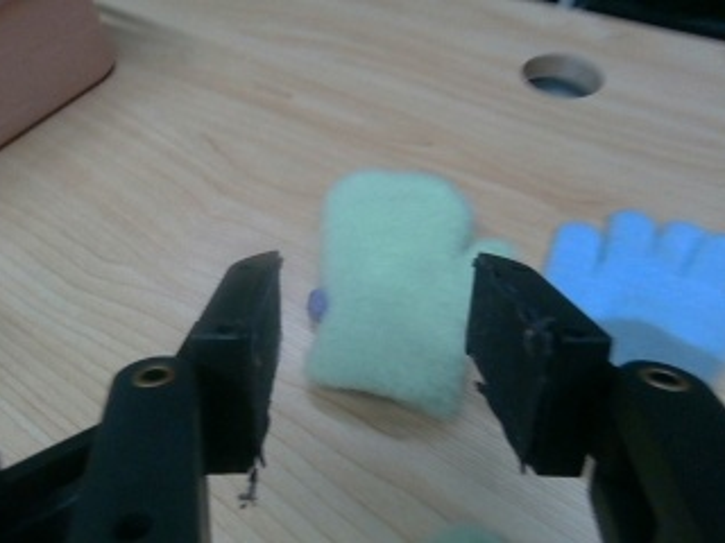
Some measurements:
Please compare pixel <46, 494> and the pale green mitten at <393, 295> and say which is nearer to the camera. Pixel <46, 494>.
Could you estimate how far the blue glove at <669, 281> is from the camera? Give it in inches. 8.4 in.
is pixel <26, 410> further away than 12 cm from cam Yes.
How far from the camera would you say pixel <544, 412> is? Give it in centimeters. 7.7 cm.
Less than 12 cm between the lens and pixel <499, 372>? Yes.
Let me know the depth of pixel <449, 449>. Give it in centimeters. 18.5 cm.
